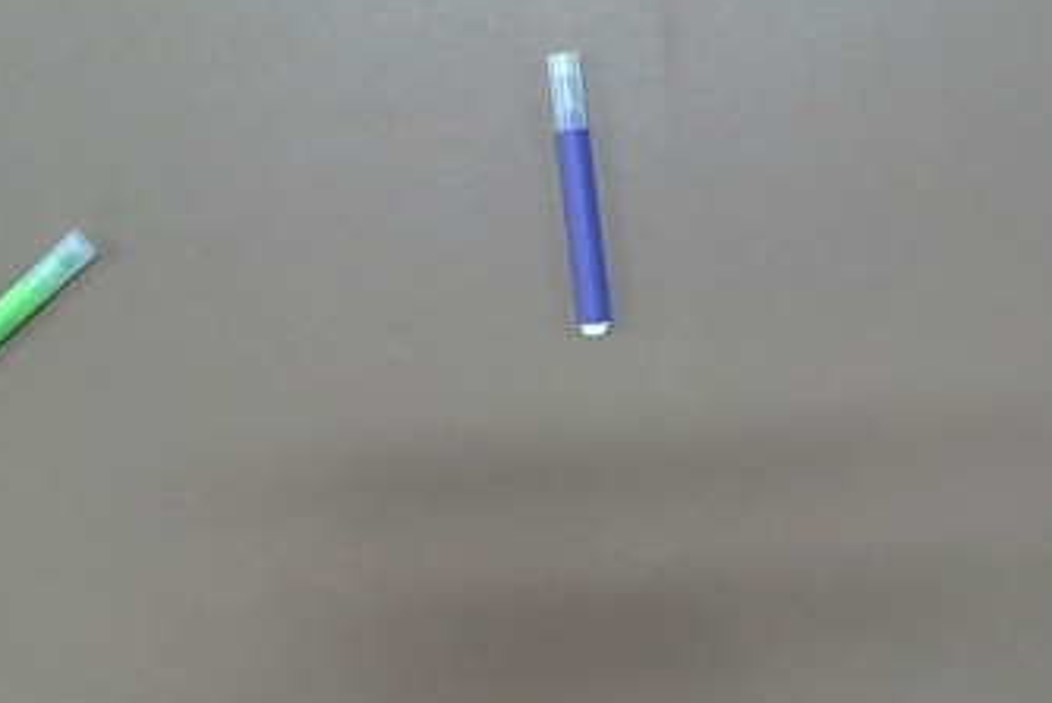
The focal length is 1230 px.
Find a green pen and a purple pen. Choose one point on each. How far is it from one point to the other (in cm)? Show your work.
Green pen: at (55, 272), depth ≈ 59.1 cm
Purple pen: at (565, 67), depth ≈ 56.2 cm
Difference across the image ≈ 26.5 cm
Depth difference = 59.1 - 56.2 = 2.9 cm
Total distance = √(difference across the image² + depth difference²) = √(26.5² + 2.9²) = 26.7 cm
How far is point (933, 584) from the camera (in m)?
0.615
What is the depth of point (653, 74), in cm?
56.5
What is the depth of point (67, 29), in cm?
57.0
